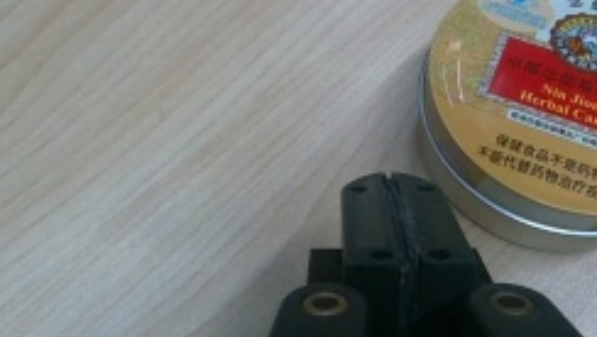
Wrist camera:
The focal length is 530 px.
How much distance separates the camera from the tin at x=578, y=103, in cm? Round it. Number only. 12
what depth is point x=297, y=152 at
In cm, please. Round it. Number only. 14
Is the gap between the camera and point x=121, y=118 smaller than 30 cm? yes
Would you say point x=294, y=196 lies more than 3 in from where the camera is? yes
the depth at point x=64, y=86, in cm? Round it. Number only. 16
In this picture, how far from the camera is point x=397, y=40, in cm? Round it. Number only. 16
